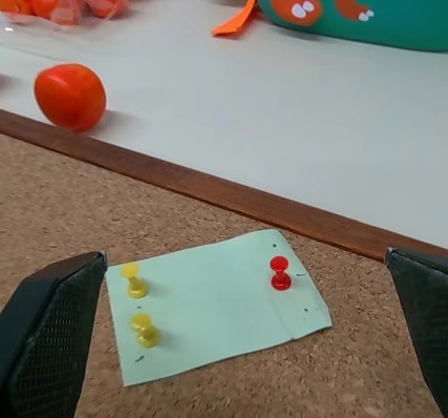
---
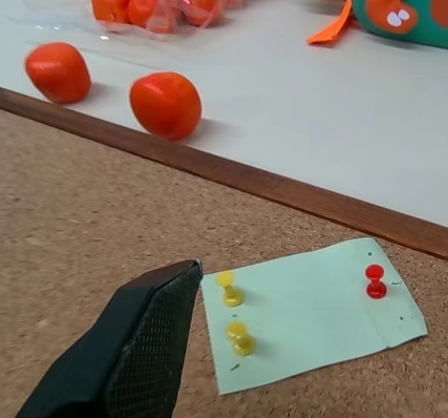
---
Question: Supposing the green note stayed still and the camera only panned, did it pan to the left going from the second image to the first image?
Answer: no

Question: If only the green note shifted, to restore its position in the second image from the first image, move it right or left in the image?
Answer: right

